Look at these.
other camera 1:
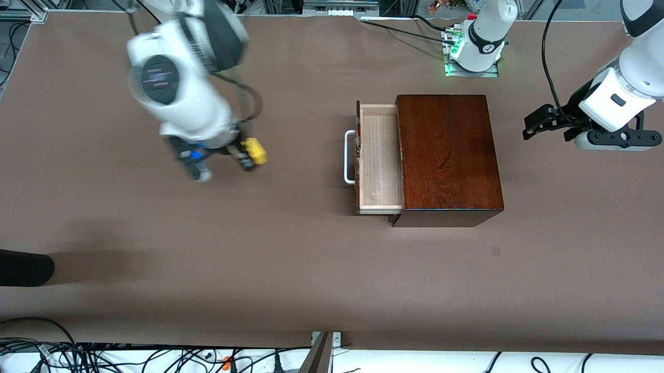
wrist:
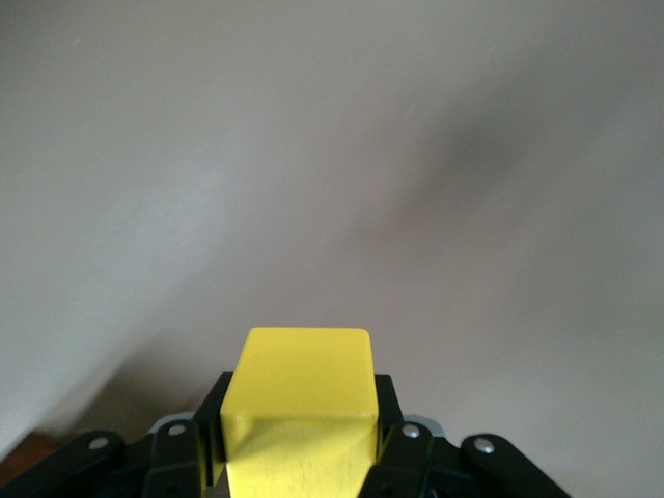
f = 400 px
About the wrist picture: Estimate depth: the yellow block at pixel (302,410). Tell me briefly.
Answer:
Estimated at 5.0 inches.
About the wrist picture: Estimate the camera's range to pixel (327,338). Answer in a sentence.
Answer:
I'd say 6.3 inches.
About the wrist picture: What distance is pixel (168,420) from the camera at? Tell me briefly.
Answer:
Roughly 4.7 inches from the viewpoint.
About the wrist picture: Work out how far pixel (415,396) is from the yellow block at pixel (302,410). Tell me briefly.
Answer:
Around 16.4 inches.
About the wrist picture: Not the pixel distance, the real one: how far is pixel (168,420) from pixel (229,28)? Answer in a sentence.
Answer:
My estimate is 15.2 inches.
